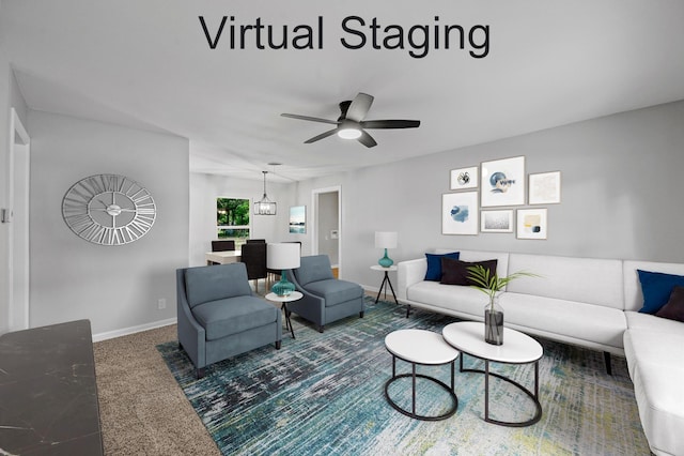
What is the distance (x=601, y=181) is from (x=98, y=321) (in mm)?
5713

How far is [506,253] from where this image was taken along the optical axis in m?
3.59

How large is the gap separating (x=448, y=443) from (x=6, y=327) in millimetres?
2992

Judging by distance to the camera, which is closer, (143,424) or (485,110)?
(143,424)

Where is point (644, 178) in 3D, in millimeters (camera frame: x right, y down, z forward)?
(3051, -500, 2799)

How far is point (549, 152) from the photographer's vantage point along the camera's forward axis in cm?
334

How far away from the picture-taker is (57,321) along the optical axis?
2863 millimetres

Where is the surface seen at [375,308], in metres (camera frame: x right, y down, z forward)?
(0.51, 1.21, 4.18)

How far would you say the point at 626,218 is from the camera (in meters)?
2.89

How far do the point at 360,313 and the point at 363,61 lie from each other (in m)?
2.95

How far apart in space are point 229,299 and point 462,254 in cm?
305

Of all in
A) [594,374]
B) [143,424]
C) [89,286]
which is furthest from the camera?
[89,286]

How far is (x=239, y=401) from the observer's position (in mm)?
2006

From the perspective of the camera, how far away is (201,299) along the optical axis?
9.05ft

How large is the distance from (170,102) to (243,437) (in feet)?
9.13

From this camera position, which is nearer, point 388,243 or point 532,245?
point 532,245

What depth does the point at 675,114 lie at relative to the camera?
2650mm

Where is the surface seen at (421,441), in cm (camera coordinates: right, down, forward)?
(48, 127, 166)

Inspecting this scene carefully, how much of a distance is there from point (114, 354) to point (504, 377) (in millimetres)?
3593

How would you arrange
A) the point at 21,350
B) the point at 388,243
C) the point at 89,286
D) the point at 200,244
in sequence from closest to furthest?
the point at 21,350
the point at 89,286
the point at 388,243
the point at 200,244

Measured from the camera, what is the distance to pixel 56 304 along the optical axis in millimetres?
2855

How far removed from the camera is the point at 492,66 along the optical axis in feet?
6.73

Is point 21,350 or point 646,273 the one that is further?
point 646,273
